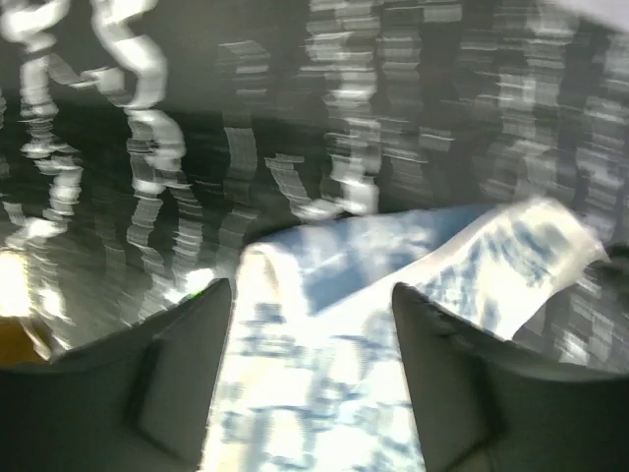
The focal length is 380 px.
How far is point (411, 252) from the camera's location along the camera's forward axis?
289 millimetres

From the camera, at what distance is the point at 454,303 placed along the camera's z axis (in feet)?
1.046

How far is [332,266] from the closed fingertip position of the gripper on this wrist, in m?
0.114

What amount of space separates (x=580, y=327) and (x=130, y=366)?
1.664ft

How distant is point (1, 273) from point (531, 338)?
442 millimetres

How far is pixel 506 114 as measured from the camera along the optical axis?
32.6 centimetres

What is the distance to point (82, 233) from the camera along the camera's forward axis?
200mm

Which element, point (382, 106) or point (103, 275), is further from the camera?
point (382, 106)

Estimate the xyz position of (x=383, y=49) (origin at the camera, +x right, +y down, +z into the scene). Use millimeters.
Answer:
(47, -131, 262)

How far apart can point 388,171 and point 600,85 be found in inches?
10.65

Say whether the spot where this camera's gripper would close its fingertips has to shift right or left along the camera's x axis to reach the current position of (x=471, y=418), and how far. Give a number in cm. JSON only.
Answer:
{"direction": "right", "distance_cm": 3.1}

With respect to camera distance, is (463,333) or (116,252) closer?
(463,333)

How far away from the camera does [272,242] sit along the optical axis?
0.800 ft

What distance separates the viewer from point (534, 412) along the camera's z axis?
0.053m

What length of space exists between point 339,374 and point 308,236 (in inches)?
4.09

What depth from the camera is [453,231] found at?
1.007ft

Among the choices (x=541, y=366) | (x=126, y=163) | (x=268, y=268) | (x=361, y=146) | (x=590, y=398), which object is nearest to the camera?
(x=590, y=398)

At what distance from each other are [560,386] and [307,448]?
0.264 meters

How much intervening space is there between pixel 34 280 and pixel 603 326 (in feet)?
1.863

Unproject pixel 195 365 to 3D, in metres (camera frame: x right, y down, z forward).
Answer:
(-0.033, 0.034, 0.103)

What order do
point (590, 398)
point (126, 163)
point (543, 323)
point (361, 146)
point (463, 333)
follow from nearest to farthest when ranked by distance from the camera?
1. point (590, 398)
2. point (463, 333)
3. point (126, 163)
4. point (361, 146)
5. point (543, 323)

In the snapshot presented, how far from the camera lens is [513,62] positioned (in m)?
0.319

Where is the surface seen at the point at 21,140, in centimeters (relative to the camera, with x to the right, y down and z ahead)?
(-14.2, -4.8, 18.2)

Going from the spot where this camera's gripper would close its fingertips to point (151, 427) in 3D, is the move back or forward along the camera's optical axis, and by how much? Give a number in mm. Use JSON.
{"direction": "back", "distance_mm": 72}

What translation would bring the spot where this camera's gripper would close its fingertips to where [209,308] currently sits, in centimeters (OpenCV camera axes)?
(-3.0, 0.1, -3.4)

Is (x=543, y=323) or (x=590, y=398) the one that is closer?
(x=590, y=398)

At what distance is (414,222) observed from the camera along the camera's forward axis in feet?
0.961
